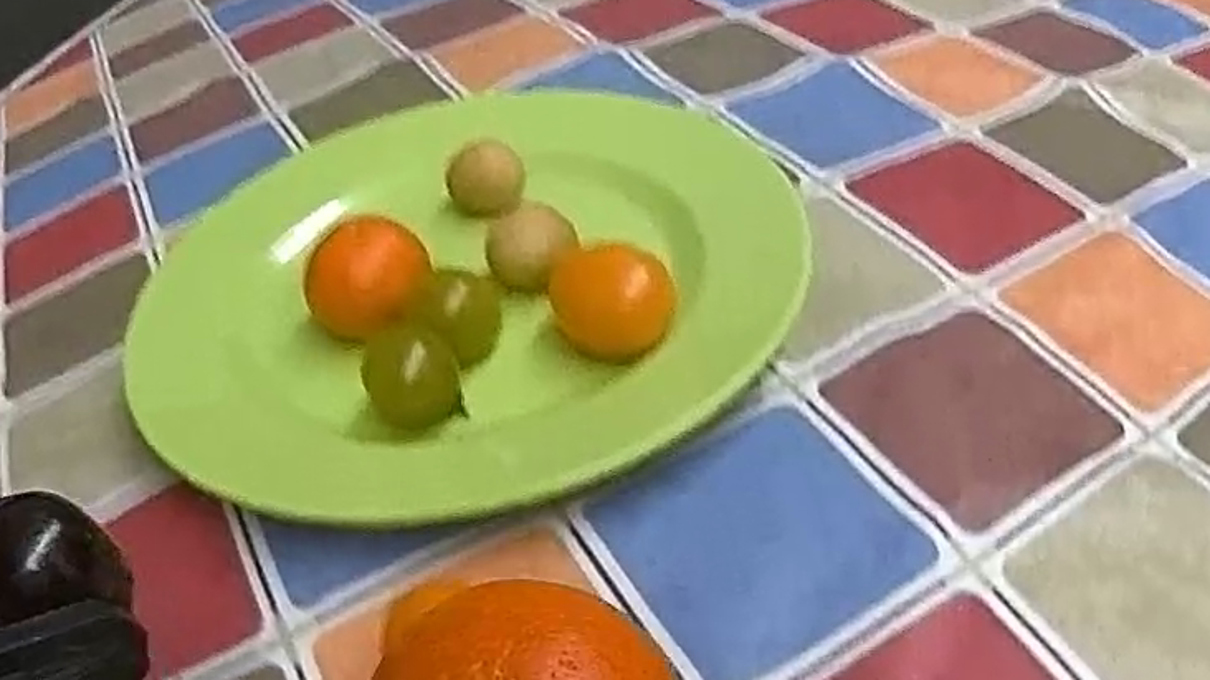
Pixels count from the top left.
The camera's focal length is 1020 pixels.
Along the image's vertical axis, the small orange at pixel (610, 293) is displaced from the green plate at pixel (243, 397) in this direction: up.
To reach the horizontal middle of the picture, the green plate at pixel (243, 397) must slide right.
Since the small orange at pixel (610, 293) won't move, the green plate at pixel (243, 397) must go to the right in the image to meet it.
